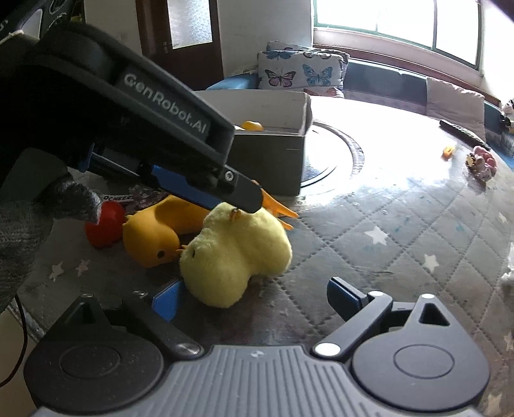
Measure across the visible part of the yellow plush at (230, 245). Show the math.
True size ≈ 5.7 cm
Edges: (203, 227), (274, 275)
Apparent size = √((274 - 203)² + (275 - 227)²) = 86 px
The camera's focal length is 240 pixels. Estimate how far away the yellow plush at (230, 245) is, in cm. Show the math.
Distance = focal length × true size / apparent size = 240 × 5.7 / 86 = 15.9 cm
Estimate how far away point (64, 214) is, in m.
0.08
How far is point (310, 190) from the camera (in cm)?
25.5
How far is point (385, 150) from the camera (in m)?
0.33
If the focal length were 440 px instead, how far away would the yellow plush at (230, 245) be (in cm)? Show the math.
Distance = focal length × true size / apparent size = 440 × 5.7 / 86 = 29.2 cm
